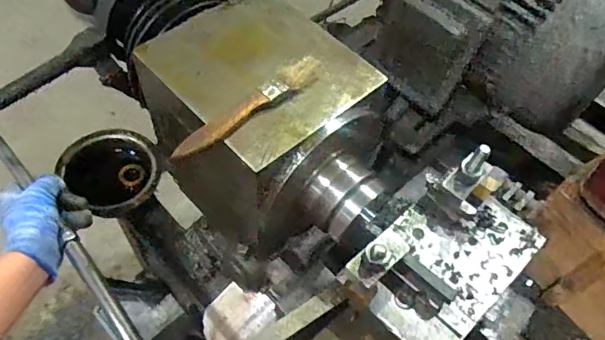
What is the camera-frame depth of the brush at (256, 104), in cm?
38.8
